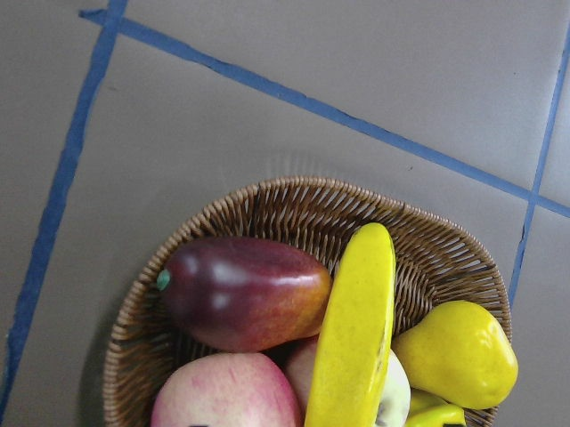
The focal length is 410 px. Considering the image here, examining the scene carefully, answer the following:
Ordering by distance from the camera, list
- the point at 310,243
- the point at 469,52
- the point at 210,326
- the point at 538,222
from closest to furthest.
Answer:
the point at 210,326
the point at 310,243
the point at 469,52
the point at 538,222

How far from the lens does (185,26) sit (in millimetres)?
259

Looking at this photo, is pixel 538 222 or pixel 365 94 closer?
pixel 365 94

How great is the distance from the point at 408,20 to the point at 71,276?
309 mm

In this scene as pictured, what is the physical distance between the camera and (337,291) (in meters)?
0.229

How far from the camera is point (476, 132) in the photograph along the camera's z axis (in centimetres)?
37.0

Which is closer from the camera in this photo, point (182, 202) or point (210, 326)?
point (210, 326)

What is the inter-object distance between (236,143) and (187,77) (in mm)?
52

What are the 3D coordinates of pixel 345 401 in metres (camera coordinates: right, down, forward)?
(0.029, 0.093, 0.201)

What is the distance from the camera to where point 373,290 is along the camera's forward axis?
223 mm

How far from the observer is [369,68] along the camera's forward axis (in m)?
0.319

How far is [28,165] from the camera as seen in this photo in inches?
9.04

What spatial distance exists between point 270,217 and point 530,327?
32.3cm

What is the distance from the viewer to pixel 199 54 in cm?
26.4

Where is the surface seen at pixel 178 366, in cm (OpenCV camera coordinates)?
(-6.7, 9.6, 25.6)

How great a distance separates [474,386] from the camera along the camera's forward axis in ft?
0.944

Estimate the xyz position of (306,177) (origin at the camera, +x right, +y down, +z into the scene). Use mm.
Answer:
(13, -21, 250)

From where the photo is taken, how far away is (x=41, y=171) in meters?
0.232

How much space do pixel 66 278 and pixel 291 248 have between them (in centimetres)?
13.3

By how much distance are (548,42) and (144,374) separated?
1.506ft

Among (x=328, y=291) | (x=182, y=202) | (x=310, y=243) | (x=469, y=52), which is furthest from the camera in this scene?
(x=469, y=52)

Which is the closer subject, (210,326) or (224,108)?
(210,326)

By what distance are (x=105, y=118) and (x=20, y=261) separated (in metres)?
0.094
